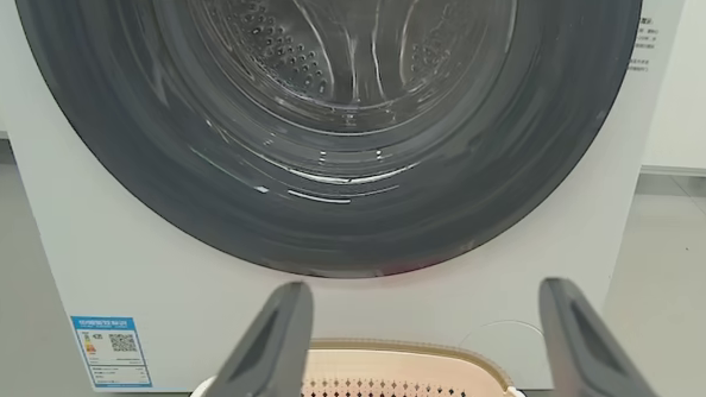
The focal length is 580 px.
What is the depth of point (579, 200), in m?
0.60
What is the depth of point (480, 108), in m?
0.52
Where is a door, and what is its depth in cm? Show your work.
Pixel: (580, 18)
Opposite edges: (24, 28), (636, 28)
Size in the image = 636 - 24 = 612 px
Real size ≈ 48.2 cm
Distance from the camera = focal length × real size / size in the image = 580 × 48.2 / 612 = 45.7 cm
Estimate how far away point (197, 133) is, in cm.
51.6
